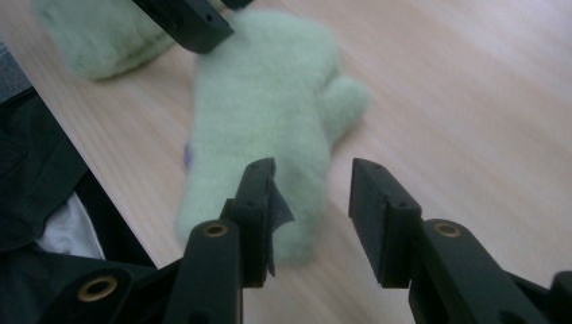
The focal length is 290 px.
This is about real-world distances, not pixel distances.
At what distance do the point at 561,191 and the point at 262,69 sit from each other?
14.2 cm

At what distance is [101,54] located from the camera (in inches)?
5.71

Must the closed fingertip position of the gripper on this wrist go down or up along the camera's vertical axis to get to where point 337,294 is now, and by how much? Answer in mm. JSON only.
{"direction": "down", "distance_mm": 47}

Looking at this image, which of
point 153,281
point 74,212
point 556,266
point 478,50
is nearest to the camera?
point 153,281

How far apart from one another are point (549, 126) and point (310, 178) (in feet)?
0.38

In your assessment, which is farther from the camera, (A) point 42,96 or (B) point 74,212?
(B) point 74,212

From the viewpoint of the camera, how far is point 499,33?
0.514 feet

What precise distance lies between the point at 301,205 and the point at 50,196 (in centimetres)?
21.2

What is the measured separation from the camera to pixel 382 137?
0.461 ft

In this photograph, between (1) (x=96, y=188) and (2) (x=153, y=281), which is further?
(1) (x=96, y=188)

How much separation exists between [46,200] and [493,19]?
1.053ft

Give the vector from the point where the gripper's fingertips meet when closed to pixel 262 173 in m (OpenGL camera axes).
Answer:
(-0.016, 0.003, 0.022)

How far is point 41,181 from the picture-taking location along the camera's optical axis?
230mm

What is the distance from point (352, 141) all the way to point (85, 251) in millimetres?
202

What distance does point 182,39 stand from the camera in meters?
0.13

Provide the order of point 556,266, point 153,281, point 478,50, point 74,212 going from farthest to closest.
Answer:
point 74,212, point 478,50, point 556,266, point 153,281

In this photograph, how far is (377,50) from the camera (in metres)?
0.16

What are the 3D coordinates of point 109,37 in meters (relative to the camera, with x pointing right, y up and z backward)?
(-0.087, 0.062, -0.144)

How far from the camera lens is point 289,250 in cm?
12.3

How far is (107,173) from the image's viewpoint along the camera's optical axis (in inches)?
5.66

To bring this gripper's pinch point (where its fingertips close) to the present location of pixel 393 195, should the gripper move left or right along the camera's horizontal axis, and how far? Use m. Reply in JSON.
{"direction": "right", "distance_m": 0.019}

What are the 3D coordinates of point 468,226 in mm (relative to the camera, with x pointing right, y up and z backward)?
(78, -27, -124)

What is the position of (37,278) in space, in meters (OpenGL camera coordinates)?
(-0.167, -0.079, -0.196)

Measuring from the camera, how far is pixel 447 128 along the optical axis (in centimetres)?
14.0

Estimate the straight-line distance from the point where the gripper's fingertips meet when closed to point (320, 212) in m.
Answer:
0.02

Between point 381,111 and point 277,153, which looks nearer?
point 277,153

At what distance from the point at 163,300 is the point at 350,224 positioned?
8.5cm
